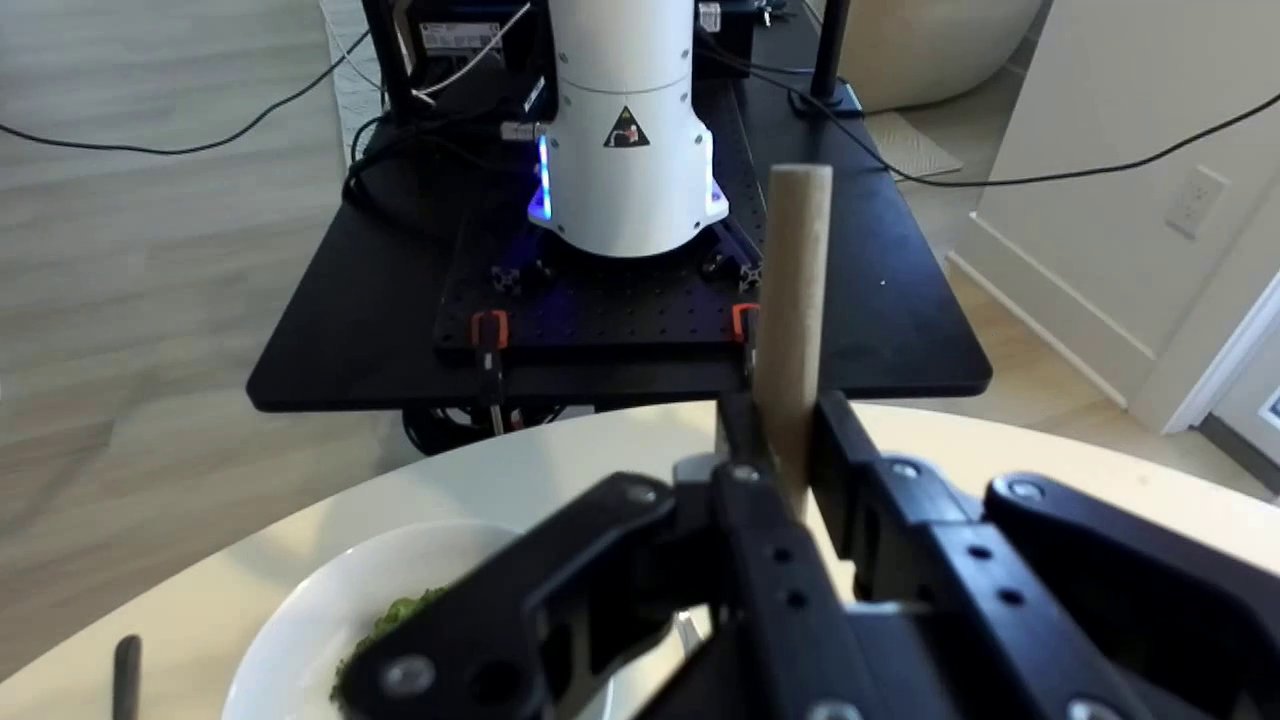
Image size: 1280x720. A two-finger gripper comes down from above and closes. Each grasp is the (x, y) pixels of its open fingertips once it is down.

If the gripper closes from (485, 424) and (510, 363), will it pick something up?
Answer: Yes

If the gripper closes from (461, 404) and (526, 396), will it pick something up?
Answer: Yes

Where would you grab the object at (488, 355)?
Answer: [[469, 394], [517, 388]]

